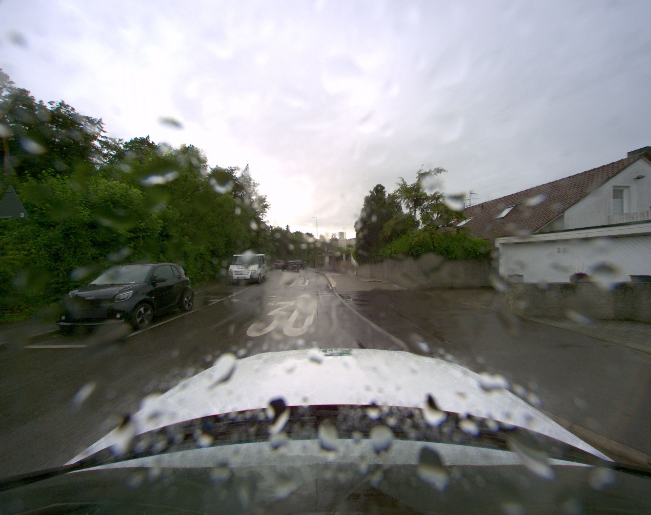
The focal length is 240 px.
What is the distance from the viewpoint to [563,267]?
351 inches

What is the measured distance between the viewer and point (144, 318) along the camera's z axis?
228 inches

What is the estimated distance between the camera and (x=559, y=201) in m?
12.5

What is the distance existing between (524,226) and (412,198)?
251 inches

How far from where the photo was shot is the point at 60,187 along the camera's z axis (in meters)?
8.58

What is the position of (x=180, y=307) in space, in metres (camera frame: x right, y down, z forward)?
(-4.48, 1.51, 7.30)

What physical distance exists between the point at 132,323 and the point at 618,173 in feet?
67.0

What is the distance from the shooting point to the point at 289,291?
37.7 feet

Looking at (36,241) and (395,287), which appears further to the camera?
(395,287)

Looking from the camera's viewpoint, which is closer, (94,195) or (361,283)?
(94,195)

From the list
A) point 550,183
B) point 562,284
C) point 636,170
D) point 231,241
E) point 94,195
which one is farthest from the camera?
point 231,241

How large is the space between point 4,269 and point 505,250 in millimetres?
17351

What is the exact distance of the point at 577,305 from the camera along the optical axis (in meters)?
6.15

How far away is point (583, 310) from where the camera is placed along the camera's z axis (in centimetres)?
615

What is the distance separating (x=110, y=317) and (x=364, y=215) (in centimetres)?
1200

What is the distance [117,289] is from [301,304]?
4.76 metres

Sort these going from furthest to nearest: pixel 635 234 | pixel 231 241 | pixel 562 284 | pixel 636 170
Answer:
pixel 231 241
pixel 636 170
pixel 635 234
pixel 562 284

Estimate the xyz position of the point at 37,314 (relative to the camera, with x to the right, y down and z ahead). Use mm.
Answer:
(-7855, 1552, 6529)

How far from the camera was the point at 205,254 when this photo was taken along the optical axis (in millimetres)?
16412

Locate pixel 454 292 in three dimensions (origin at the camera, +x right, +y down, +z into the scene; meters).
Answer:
(4.97, 1.44, 9.77)

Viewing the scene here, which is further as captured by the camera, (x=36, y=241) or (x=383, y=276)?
(x=383, y=276)

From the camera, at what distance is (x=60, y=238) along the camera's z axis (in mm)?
7456

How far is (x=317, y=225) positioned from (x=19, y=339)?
34088 mm
